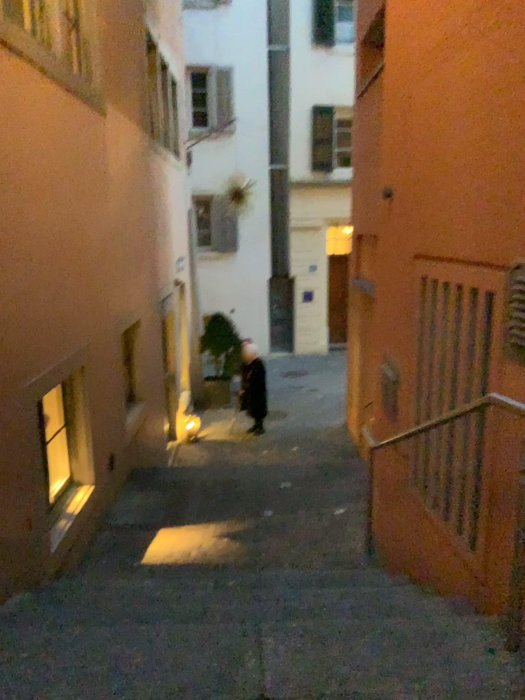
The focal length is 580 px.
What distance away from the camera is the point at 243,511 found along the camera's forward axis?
188 inches

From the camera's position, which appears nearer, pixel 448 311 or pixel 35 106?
pixel 448 311

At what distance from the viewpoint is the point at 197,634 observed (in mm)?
2168

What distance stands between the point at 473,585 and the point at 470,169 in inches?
68.3

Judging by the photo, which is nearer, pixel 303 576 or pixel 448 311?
pixel 448 311

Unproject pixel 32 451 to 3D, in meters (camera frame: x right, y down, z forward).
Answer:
(-1.28, 0.61, 3.26)

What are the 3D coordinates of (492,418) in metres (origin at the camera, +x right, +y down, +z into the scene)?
(0.89, 0.29, 2.26)

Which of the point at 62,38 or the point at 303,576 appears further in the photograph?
the point at 62,38

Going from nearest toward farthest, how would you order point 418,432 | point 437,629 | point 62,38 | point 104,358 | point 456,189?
1. point 437,629
2. point 456,189
3. point 418,432
4. point 62,38
5. point 104,358

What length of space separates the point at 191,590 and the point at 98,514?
2.11m

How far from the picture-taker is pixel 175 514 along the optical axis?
4.73 meters

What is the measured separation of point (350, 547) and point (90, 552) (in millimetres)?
1761

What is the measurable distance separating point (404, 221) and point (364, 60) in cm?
158

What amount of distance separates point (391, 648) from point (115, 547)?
2.49 m

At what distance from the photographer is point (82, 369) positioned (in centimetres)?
436

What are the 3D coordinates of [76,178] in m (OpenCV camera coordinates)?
(-1.33, -1.19, 4.20)

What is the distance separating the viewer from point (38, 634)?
2.22m

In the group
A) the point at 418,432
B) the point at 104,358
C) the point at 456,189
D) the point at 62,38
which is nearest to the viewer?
the point at 456,189

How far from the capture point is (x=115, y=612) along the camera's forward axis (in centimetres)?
243

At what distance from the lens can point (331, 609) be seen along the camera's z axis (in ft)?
8.05

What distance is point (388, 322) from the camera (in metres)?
3.53

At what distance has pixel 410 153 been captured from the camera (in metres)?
3.00

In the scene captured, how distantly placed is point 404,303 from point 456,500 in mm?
1067
